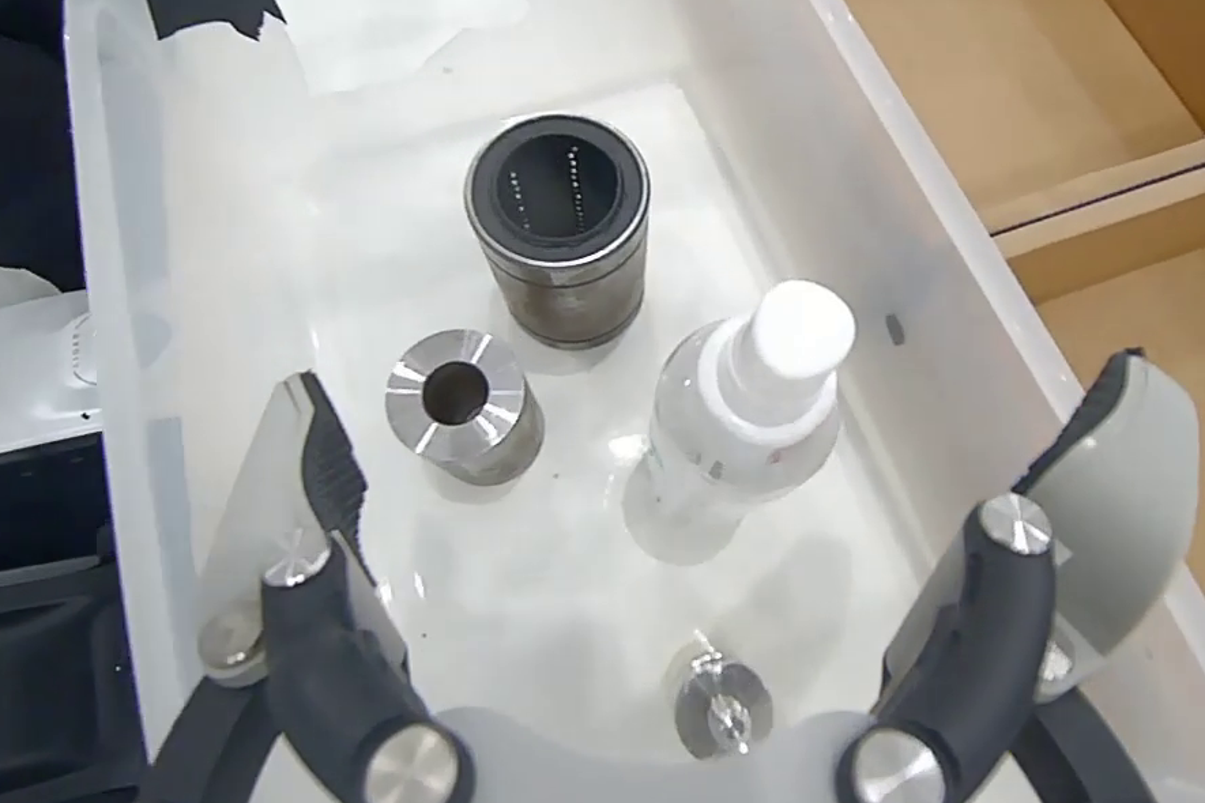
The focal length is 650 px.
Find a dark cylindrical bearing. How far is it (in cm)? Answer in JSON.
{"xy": [558, 195], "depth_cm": 20.1}
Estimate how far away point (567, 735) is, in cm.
19.5
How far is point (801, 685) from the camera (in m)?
0.203
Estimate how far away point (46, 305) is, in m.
0.475
